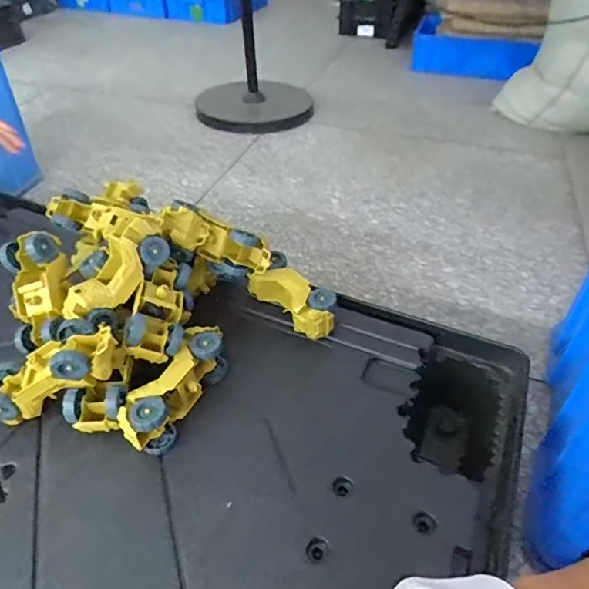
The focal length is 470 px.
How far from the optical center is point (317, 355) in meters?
0.650

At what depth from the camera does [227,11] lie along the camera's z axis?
216.2cm

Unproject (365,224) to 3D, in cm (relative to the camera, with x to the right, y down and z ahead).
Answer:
(16.1, -15.7, 106.3)

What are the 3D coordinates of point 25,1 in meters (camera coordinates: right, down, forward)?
(-1.261, -1.369, 2.208)

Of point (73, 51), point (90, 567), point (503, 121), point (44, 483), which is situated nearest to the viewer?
point (90, 567)

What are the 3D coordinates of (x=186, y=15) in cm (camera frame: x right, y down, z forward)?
(-51.8, -133.5, 225.4)

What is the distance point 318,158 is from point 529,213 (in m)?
0.536

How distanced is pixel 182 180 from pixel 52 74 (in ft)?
3.210

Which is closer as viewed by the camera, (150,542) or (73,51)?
(150,542)

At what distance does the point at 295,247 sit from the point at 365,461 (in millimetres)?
564

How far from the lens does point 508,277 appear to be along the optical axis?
899 millimetres

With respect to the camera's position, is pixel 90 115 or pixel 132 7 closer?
pixel 90 115

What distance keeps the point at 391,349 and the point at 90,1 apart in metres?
2.563

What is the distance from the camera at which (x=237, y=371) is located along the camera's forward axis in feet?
2.050

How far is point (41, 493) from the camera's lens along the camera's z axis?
1.646ft

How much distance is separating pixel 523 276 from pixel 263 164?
71.0cm

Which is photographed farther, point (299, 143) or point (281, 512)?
point (299, 143)

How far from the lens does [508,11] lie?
104.1cm

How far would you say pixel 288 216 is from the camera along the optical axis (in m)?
1.102

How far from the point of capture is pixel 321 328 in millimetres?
648

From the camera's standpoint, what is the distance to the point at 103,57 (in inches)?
67.73

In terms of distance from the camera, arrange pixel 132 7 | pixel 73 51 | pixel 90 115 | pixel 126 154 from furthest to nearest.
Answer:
1. pixel 132 7
2. pixel 73 51
3. pixel 90 115
4. pixel 126 154

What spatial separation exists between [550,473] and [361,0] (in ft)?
5.834
